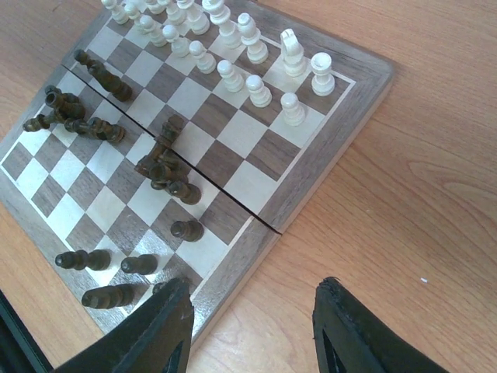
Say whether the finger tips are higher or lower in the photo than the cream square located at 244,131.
lower
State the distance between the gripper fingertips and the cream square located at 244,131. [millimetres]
approximately 159mm
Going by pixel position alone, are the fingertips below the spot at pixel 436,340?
no
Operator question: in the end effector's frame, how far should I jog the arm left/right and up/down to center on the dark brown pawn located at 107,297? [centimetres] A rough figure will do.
left by 10cm, down by 9cm
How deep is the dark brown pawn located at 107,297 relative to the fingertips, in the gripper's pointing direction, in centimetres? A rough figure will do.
approximately 8cm
